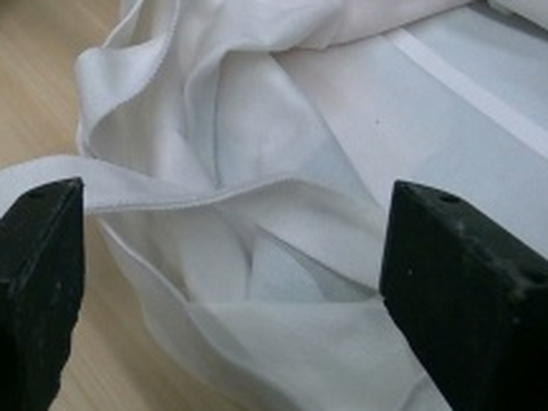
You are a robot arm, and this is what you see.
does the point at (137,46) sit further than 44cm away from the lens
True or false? False.
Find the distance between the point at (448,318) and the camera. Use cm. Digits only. 8.6
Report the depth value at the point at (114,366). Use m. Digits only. 0.174
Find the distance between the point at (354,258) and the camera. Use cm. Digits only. 16.7
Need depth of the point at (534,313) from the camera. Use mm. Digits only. 73
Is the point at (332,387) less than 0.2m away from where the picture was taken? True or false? True.
